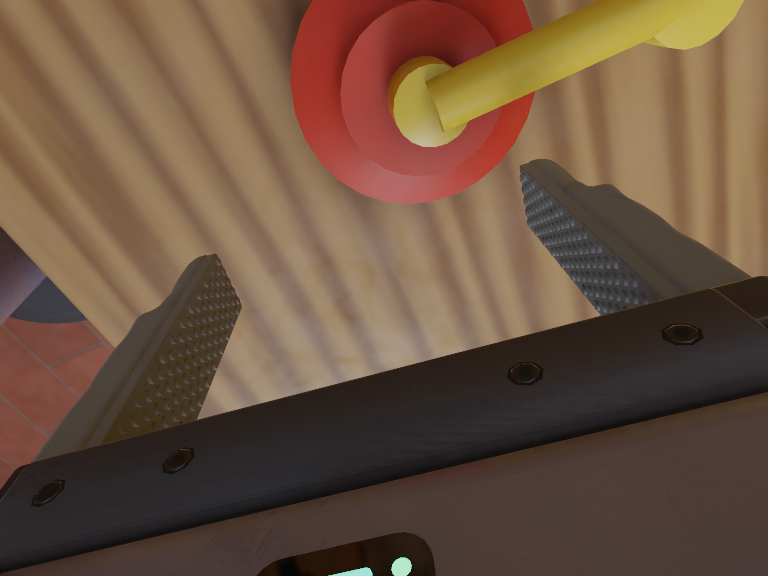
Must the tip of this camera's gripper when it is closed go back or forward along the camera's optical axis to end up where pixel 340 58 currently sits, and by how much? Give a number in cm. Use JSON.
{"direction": "forward", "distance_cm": 2.3}

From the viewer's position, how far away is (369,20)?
0.201 meters

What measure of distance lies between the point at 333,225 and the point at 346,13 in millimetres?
125

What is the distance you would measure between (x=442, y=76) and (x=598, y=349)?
14.1 cm

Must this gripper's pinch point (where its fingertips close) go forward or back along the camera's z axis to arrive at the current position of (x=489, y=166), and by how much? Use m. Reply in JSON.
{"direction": "forward", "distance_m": 0.061}

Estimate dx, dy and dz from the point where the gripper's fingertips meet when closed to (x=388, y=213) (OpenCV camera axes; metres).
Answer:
(0.007, -0.027, 0.119)

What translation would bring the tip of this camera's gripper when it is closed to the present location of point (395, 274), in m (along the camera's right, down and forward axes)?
(0.011, 0.009, 0.141)

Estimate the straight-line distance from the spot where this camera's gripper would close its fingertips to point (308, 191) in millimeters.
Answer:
120

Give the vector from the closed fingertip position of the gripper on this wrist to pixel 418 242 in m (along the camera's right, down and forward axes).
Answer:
(0.025, -0.011, 0.131)

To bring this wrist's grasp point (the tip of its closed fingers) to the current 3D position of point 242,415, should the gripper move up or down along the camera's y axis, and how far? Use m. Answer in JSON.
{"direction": "down", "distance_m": 0.037}

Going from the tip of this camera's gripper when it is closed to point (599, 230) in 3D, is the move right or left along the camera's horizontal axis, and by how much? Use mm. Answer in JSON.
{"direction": "right", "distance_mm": 55}

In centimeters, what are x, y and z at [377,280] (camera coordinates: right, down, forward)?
(-0.4, -0.5, 32.7)

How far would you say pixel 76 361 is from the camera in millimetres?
1315

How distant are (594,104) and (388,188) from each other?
132 millimetres

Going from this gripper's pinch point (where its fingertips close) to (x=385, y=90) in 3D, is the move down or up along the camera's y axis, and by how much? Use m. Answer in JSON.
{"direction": "up", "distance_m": 0.062}

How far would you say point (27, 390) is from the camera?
4.419 feet

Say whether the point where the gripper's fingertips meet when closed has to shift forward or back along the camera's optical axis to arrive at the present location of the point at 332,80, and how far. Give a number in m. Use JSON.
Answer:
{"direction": "forward", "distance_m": 0.028}

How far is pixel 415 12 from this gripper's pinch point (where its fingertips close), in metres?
0.088

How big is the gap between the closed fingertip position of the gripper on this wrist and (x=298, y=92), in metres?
0.083

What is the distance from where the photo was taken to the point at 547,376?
6.7 cm
